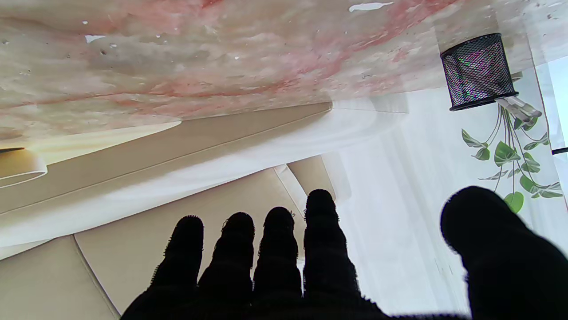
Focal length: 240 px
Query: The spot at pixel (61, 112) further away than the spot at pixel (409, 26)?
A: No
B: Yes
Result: B
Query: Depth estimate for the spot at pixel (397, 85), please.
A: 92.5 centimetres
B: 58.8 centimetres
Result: B
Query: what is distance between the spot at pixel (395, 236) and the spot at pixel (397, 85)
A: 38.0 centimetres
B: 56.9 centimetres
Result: A
